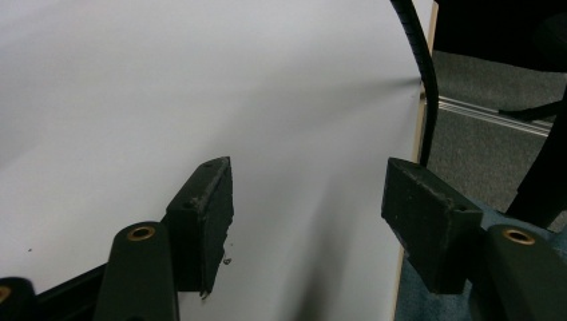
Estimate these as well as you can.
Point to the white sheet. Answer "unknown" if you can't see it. column 201, row 80
